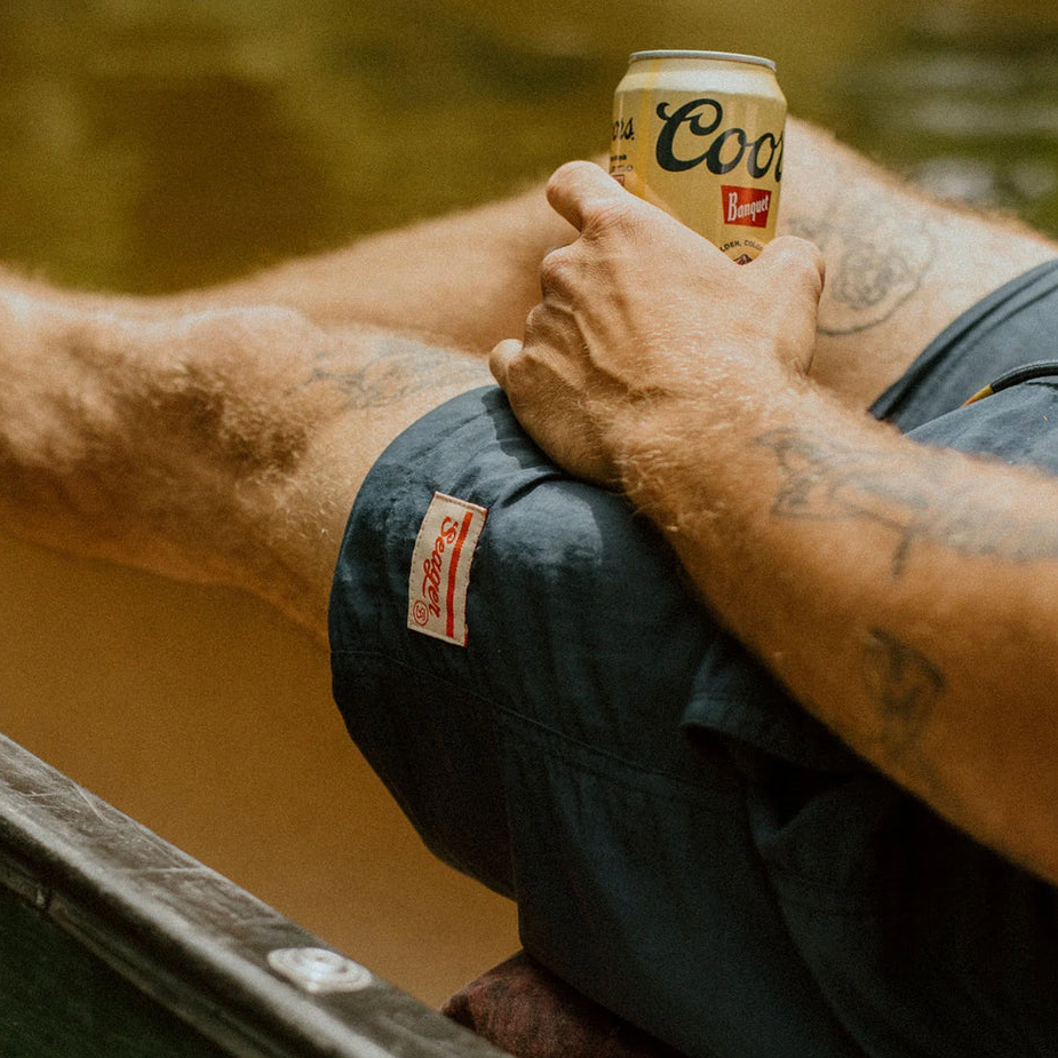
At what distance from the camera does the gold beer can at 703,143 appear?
78.8 cm
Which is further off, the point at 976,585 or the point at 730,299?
the point at 730,299
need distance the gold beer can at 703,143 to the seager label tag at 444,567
19.8 cm
